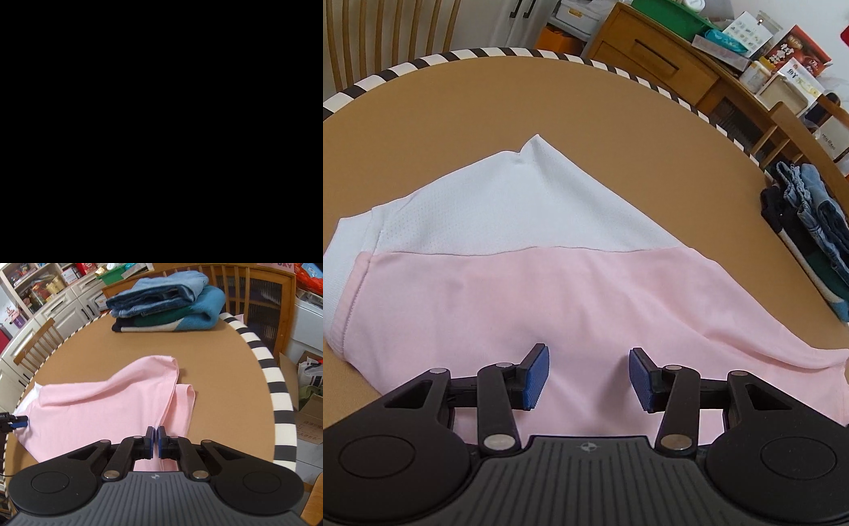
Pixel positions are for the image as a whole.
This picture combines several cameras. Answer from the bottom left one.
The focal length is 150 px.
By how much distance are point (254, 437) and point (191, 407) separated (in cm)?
8.4

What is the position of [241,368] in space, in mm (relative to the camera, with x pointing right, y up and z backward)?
(120, 39, -187)

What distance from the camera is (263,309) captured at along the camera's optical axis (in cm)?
50.5

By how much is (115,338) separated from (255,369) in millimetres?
337

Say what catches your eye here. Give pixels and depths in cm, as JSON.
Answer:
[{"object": "pink shirt", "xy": [97, 409], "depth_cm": 24.2}]

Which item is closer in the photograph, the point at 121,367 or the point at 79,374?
the point at 121,367

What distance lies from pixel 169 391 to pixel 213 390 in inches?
2.32

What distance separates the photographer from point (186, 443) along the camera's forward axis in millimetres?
90

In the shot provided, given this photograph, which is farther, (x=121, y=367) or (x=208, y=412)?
(x=121, y=367)

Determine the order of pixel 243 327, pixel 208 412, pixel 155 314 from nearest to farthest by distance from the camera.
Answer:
pixel 208 412, pixel 243 327, pixel 155 314

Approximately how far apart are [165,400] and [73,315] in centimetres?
138.0

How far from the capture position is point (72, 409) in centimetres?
26.8

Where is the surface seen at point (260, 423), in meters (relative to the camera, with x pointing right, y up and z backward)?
(0.117, -0.030, -0.139)

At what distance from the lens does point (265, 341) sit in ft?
2.088

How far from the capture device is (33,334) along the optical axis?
0.850 metres

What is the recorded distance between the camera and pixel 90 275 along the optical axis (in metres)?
1.014

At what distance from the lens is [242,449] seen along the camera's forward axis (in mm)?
134

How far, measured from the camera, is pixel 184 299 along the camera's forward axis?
230 millimetres
